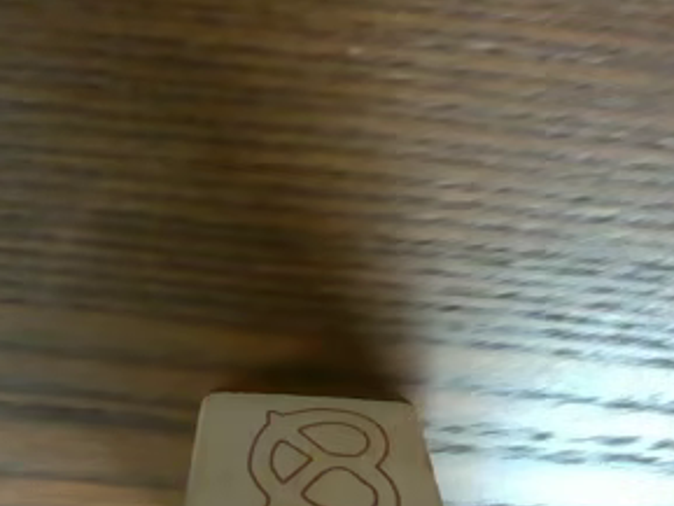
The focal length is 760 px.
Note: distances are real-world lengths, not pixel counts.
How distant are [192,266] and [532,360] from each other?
0.155 feet

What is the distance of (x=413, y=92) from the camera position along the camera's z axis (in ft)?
0.289

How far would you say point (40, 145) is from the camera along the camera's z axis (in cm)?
8.8

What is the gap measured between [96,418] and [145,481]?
12 millimetres

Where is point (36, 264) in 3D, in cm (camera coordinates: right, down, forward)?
(-3.8, 0.2, 9.3)

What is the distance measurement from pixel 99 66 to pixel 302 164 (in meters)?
0.025

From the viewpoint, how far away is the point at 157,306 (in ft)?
0.316

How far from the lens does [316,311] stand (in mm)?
98

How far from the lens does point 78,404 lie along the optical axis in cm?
10.1

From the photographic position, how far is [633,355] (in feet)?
0.341

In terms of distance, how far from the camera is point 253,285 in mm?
96

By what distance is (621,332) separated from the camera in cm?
10.2

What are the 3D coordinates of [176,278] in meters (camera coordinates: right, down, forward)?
(-0.020, 0.003, 0.095)

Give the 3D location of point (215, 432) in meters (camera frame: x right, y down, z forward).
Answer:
(-0.015, 0.022, 0.092)

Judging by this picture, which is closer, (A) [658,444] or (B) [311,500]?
(B) [311,500]

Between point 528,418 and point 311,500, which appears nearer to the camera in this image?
point 311,500

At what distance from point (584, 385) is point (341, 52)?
57 millimetres

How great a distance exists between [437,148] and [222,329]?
0.117 feet

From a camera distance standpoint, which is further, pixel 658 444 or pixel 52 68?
pixel 658 444

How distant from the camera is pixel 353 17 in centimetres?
8.5
